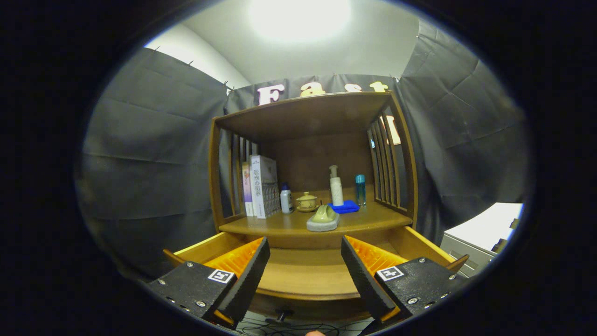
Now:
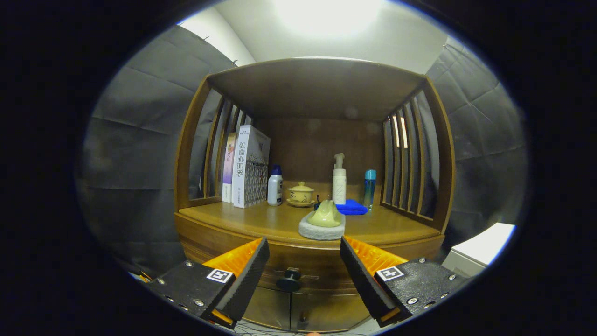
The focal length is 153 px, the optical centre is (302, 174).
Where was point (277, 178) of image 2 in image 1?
[286, 192]
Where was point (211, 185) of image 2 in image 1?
[237, 204]
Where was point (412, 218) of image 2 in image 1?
[394, 210]
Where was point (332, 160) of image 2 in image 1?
[328, 170]
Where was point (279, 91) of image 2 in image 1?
[275, 124]
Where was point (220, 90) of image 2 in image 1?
[227, 128]
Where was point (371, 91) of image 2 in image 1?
[347, 113]
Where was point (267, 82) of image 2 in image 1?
[264, 120]
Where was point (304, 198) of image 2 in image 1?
[310, 205]
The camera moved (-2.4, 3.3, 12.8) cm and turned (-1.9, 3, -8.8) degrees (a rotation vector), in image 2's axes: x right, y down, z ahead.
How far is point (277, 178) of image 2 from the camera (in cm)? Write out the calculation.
Same point in image 1: (286, 192)
Lens distortion: small
With the camera's turn undone = (286, 192) rotated by (1.9, -3, 8.8) degrees = (276, 184)
Shift in y = 184 - 178 = 6 px, too small to triangulate
Depth ~ 43.2 cm
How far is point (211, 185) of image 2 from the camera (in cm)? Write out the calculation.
Same point in image 1: (237, 204)
Lens distortion: too large to triangulate
Depth ~ 37.2 cm
